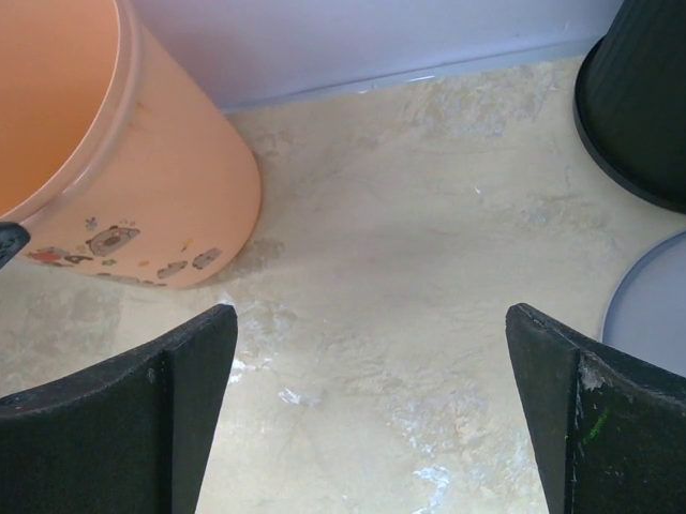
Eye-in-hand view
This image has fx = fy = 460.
- depth of pixel (286, 238)
(Unit: centimeters)
= 52.4
- Which is nearer to us in this shot, pixel (505, 295) or pixel (151, 374)?
= pixel (151, 374)
- Is it the case that pixel (270, 252) is closer to the camera than pixel (563, 303)? Write 1 for yes and 0 for no.
= 0
